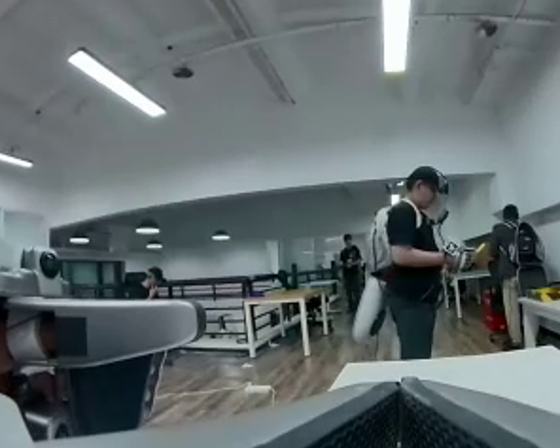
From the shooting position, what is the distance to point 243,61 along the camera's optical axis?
10.392ft

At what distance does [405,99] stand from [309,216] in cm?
274.8

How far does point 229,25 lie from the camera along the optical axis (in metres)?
2.64

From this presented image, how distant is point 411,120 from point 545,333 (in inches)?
120.73

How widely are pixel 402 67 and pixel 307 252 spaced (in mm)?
3694

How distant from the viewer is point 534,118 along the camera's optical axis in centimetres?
194.9

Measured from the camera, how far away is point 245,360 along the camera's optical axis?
3.32 metres

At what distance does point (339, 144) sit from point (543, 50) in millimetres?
2514

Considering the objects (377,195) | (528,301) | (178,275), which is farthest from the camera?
(178,275)

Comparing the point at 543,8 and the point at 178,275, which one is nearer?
the point at 543,8

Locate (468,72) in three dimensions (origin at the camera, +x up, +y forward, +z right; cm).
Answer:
(185.5, 261.6, 202.4)

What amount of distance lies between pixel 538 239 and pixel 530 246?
13.2 centimetres

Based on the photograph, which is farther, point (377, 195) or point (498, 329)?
point (377, 195)

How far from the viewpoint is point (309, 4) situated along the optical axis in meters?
2.30

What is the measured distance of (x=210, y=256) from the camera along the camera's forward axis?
6.01 meters

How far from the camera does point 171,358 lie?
3.65m

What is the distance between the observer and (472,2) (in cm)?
172.8

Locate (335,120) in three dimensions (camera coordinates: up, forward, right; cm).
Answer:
(134.1, 356.4, 64.9)

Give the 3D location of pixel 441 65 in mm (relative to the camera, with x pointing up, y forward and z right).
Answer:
(1844, 2611, 1645)

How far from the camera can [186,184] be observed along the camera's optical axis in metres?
4.29

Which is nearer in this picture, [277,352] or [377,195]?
[277,352]

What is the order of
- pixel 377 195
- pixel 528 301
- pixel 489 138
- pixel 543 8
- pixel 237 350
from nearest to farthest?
1. pixel 528 301
2. pixel 543 8
3. pixel 489 138
4. pixel 237 350
5. pixel 377 195

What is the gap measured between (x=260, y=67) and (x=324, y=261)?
10.969 ft
